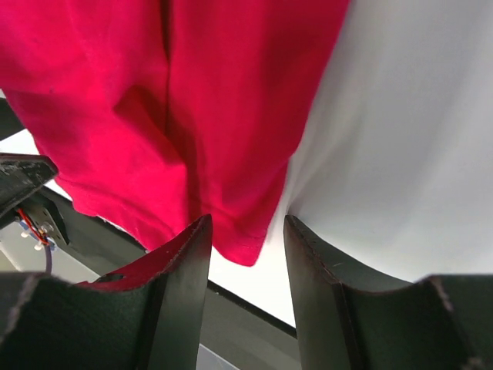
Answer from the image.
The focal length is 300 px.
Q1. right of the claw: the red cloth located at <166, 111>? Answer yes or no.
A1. no

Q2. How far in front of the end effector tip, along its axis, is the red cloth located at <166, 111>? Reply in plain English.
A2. The forward offset of the red cloth located at <166, 111> from the gripper's fingertips along the gripper's axis is 30 mm.

